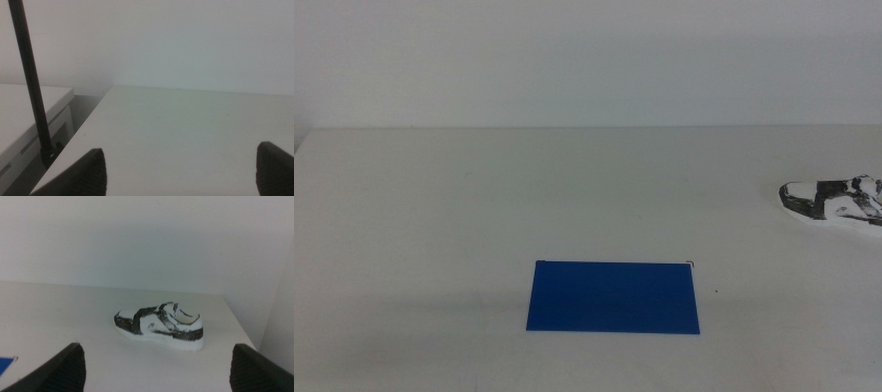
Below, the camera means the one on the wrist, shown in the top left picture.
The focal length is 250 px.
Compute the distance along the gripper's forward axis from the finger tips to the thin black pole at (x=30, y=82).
Approx. 32.4 cm.
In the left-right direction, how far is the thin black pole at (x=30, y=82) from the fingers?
Just about 25.9 cm left.
